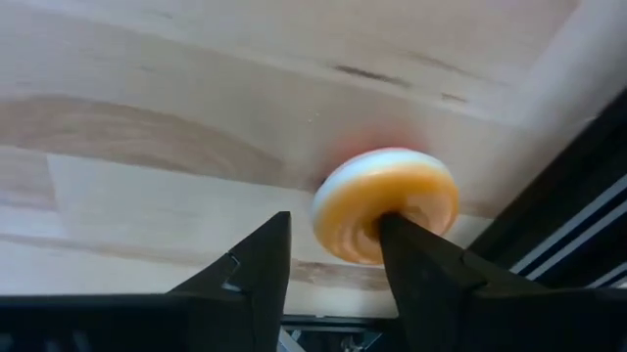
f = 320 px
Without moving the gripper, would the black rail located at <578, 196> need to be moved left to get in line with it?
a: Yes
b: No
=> a: Yes
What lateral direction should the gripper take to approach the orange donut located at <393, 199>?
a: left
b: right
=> b: right
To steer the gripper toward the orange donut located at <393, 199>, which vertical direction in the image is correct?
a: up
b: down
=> a: up
